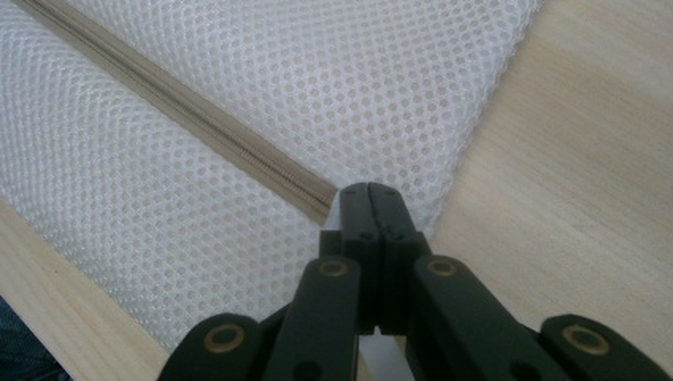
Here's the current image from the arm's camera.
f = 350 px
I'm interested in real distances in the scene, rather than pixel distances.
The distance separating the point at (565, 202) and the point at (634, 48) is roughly 2 inches.
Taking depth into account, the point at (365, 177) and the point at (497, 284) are 2 inches apart.
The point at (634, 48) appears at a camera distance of 4 inches.
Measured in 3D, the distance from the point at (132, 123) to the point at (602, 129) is 6 inches.
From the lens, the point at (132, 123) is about 4 inches away.
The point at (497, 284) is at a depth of 4 inches.
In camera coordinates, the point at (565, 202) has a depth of 4 inches.
